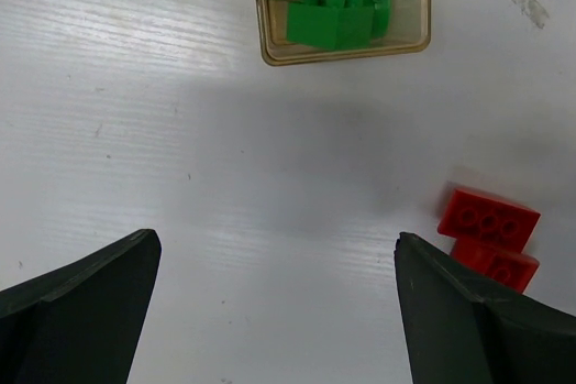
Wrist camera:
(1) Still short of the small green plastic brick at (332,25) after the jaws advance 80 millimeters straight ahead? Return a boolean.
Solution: true
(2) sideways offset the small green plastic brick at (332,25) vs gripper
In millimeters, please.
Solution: right 27 millimeters
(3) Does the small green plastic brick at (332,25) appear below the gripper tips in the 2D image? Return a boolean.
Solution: false
